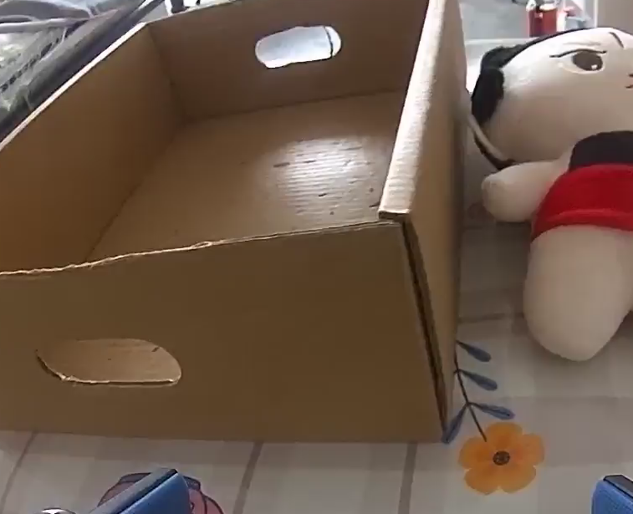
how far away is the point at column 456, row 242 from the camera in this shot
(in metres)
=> Around 0.29 m.
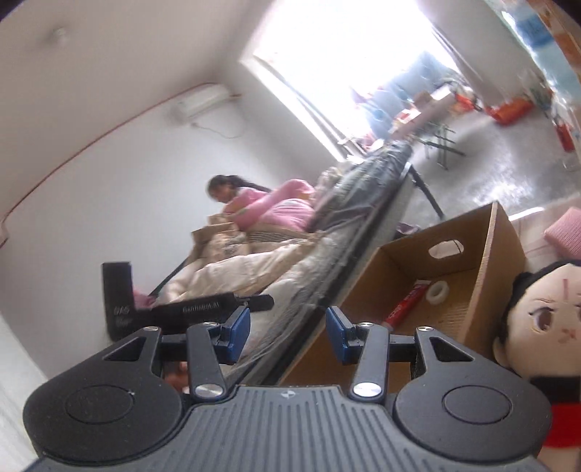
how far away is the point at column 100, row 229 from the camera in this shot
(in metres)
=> Around 2.12 m.
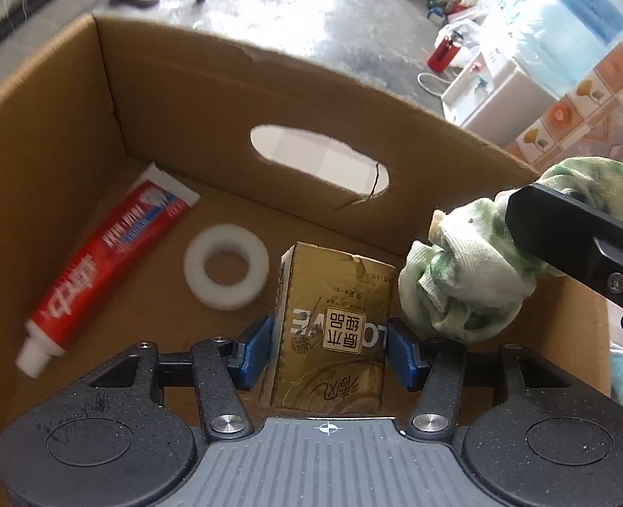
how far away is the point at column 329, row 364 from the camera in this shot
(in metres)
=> Around 0.12 m.
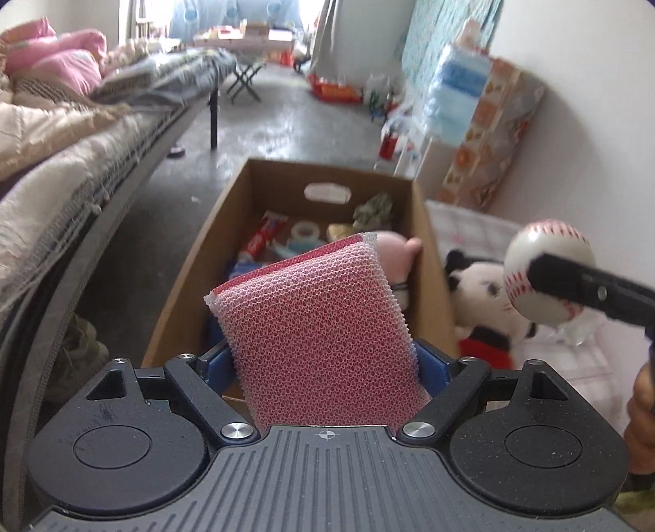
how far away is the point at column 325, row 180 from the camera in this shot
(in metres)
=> Around 0.47 m.
